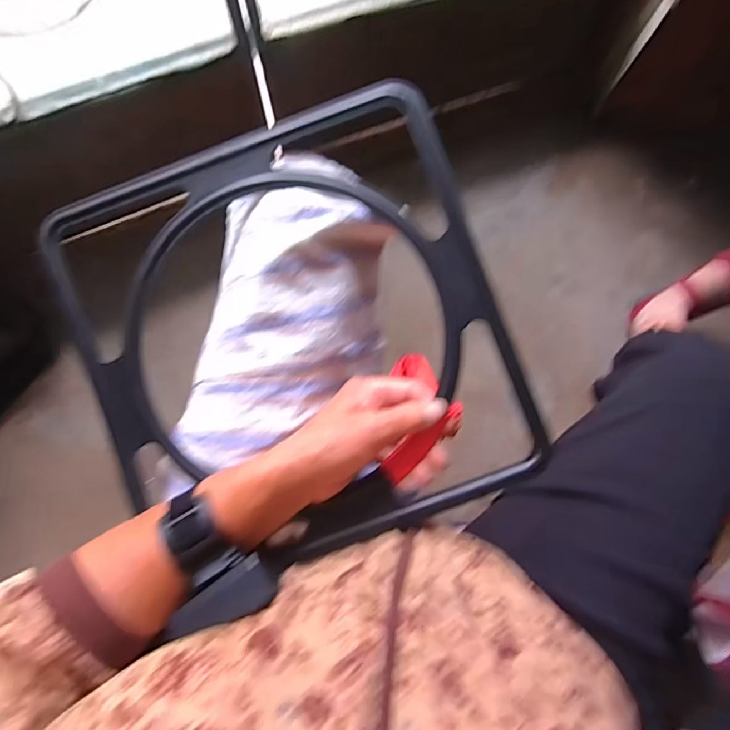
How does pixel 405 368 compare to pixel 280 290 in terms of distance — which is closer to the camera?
pixel 280 290

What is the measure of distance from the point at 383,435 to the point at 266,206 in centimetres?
20.3

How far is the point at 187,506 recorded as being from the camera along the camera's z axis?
295 mm

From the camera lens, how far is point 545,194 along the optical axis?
0.927 meters

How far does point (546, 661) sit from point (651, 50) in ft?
3.407

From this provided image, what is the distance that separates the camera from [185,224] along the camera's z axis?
35.6cm

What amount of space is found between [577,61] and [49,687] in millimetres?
1235

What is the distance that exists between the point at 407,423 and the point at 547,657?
16.6 centimetres

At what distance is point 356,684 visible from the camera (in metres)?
0.208

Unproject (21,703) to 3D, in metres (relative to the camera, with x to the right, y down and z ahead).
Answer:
(-0.176, 0.173, 0.226)

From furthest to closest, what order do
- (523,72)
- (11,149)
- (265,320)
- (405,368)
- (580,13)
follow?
(523,72) → (580,13) → (11,149) → (405,368) → (265,320)

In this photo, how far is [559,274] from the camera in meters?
0.862

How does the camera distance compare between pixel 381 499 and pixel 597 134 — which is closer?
pixel 381 499

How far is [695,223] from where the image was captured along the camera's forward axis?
35.73 inches

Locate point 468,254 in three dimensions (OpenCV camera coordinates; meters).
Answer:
(0.081, -0.086, 0.343)

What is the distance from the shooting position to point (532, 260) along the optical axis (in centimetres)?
85.0

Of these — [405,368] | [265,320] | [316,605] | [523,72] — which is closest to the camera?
[316,605]

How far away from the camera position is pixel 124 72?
62.8cm

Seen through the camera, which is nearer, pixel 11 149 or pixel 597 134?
pixel 11 149

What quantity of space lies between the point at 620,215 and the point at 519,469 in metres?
0.839

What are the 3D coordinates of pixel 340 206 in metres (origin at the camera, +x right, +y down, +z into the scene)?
(-0.019, -0.124, 0.342)

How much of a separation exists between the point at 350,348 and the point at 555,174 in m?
0.825

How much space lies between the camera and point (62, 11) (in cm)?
52.8
